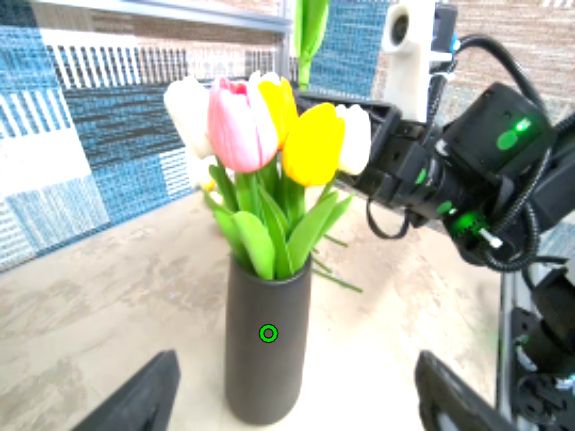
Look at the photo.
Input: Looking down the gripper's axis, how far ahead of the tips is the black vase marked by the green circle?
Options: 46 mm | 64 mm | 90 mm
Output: 90 mm
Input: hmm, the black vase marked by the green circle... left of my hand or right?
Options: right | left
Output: left
